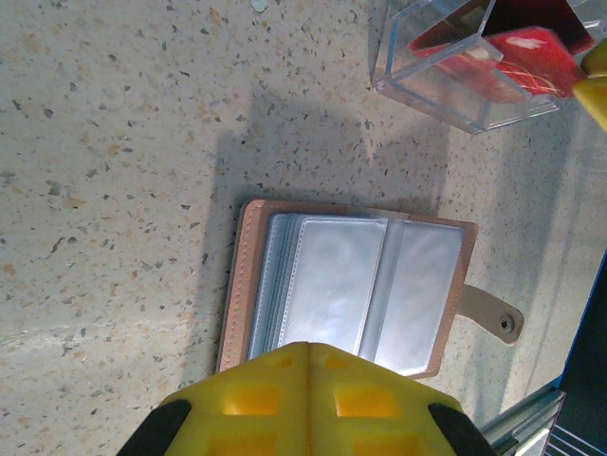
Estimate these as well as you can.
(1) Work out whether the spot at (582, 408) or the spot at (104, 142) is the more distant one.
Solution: Farther: the spot at (582, 408)
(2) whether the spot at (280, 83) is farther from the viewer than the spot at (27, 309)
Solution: yes
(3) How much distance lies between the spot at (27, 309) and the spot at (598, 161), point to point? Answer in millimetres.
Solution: 533 mm or so.
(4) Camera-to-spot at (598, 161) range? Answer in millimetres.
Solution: 419 mm, roughly.
